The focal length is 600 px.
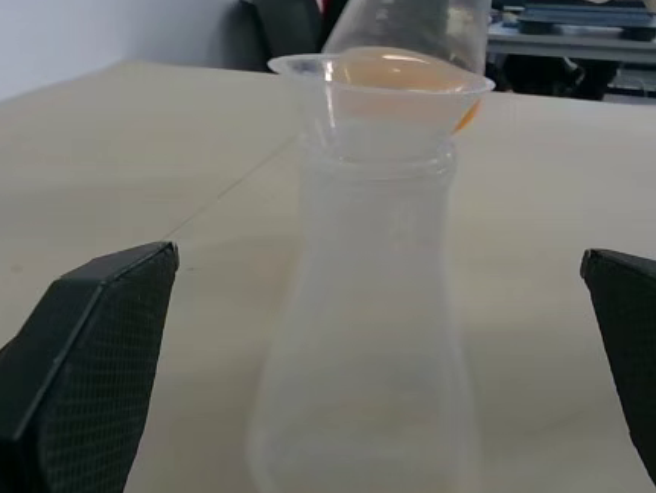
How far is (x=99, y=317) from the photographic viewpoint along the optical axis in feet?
0.230

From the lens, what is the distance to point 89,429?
0.068 m

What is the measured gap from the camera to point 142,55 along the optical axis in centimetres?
86.2

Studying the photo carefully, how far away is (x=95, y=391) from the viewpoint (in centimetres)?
6.9

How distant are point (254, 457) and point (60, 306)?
0.176 m

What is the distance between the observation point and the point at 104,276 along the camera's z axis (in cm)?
7.7

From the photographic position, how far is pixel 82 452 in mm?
66

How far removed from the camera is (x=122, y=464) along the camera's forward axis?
0.076 meters

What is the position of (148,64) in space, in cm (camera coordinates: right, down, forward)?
(-26.4, -26.9, 87.9)

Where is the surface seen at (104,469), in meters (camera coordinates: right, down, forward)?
(-0.026, 0.026, 0.071)

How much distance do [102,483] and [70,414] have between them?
0.47 inches

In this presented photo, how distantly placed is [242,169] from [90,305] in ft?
1.468

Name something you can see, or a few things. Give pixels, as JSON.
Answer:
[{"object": "small see-through funnel", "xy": [376, 90]}]

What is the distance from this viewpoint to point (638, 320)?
0.084 metres
